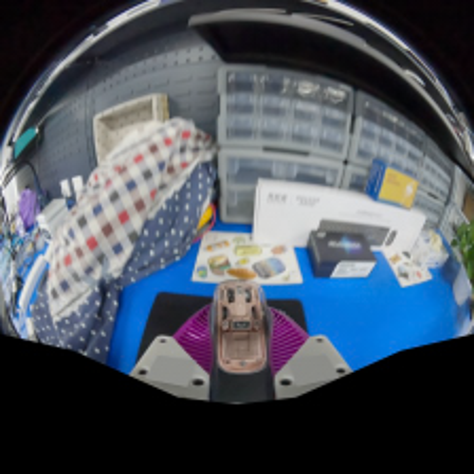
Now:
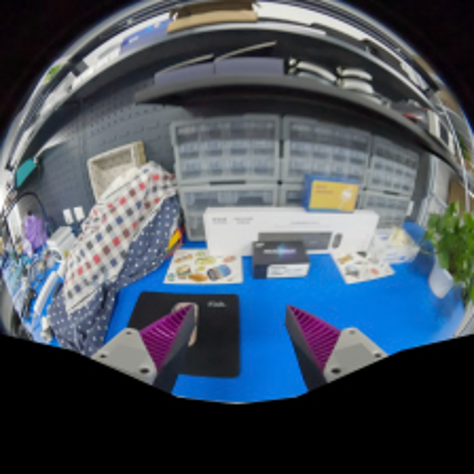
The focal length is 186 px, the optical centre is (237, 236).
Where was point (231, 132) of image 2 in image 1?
[299, 91]
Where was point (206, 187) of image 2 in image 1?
[258, 153]
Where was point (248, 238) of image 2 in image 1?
[308, 224]
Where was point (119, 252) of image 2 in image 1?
[127, 234]
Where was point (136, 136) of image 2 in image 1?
[159, 89]
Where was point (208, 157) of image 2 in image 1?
[266, 115]
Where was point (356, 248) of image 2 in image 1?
[402, 248]
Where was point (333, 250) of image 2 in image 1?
[385, 248]
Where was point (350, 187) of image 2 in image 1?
[413, 182]
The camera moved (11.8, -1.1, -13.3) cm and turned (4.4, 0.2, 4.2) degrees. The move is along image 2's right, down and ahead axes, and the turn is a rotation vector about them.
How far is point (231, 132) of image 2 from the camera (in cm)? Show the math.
Match in image 1: (299, 91)
Lens distortion: too large to triangulate
Depth ≈ 41.9 cm
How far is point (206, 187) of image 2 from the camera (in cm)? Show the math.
Match in image 1: (258, 153)
Lens distortion: too large to triangulate
Depth ≈ 50.7 cm
